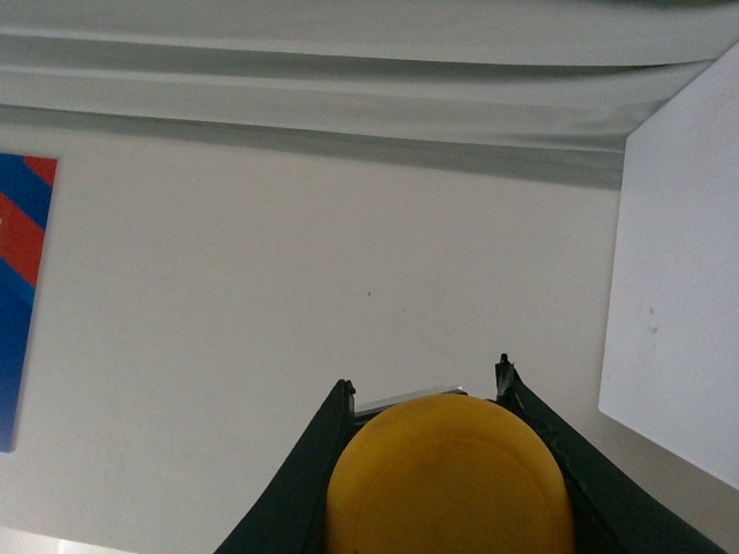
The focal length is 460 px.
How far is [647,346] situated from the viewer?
0.637 meters

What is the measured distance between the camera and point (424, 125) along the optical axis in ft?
2.493

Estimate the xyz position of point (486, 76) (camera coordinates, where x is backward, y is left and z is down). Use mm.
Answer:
(-592, -150, -267)

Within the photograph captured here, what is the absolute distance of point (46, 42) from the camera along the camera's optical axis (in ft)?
1.992

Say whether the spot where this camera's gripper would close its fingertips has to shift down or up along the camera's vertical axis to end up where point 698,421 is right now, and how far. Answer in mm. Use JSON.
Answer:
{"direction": "down", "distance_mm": 132}

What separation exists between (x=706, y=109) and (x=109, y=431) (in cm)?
107.6

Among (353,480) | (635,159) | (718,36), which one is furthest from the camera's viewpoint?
(635,159)

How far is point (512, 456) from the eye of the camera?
0.218 ft

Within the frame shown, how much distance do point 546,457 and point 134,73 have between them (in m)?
0.774

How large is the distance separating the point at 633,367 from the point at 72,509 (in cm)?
102.0

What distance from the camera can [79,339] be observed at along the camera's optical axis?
878mm

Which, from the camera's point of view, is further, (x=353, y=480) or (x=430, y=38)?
(x=430, y=38)

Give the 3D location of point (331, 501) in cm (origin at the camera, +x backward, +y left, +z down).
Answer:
(-6.9, 0.6, 3.3)

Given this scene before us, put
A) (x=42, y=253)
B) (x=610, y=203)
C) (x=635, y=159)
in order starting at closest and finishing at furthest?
(x=635, y=159) < (x=610, y=203) < (x=42, y=253)

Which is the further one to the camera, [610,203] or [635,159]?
[610,203]

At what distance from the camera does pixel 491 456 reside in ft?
0.216

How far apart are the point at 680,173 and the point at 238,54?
59.6 centimetres

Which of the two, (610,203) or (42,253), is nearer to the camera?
(610,203)

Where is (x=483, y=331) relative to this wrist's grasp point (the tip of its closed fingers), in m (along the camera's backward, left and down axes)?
(-0.704, -0.189, 0.063)

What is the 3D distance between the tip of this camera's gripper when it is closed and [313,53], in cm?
55.4

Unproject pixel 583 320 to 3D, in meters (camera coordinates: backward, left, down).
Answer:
(-0.788, -0.367, 0.064)

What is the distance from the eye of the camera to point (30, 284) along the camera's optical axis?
0.885 meters

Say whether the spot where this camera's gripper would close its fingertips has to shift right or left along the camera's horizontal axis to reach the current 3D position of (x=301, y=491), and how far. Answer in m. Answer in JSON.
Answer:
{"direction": "left", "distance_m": 0.018}

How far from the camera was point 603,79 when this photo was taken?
1.920ft

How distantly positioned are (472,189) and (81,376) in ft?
2.674

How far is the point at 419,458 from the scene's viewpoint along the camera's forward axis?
6.6cm

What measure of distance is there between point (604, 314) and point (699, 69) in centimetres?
38.8
